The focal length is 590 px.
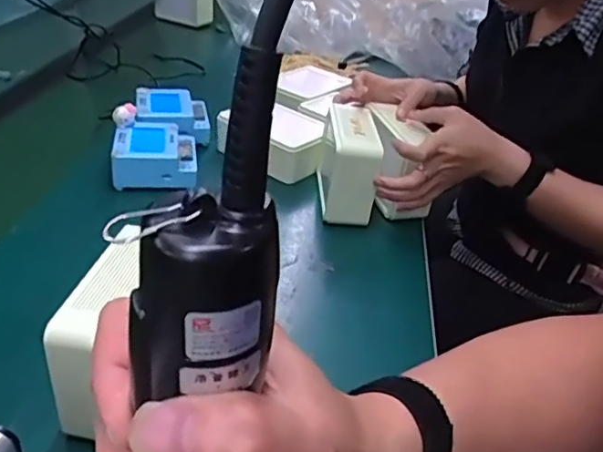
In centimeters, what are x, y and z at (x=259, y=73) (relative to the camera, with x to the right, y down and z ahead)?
(-1.0, -3.6, 14.3)

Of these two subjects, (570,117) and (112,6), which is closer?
(570,117)

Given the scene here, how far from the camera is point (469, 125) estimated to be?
0.664m

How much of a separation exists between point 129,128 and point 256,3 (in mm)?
590

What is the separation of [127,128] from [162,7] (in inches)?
30.84

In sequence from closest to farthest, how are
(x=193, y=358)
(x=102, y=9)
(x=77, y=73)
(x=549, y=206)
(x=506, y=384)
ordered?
(x=193, y=358) < (x=506, y=384) < (x=549, y=206) < (x=77, y=73) < (x=102, y=9)

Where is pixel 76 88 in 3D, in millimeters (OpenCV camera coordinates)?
(-399, -243, 1073)

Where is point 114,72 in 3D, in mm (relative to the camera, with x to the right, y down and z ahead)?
(-338, -278, 1095)

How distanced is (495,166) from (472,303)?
0.966 ft

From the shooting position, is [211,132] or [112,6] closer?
[211,132]

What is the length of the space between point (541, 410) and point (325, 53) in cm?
99.5

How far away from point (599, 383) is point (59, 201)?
52.8 cm

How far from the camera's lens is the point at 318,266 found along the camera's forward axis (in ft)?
2.063

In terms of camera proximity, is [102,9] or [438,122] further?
[102,9]

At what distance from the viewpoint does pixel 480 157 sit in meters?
0.660

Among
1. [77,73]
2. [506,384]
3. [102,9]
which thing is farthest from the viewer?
[102,9]

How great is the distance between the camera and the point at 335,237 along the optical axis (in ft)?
2.237

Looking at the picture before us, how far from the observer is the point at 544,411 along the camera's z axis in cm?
29.3

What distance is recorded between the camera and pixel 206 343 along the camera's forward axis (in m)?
0.161

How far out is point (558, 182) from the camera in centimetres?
66.0

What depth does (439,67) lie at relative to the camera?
49.41 inches

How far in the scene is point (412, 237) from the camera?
2.344 feet

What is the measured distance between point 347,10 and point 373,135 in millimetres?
629
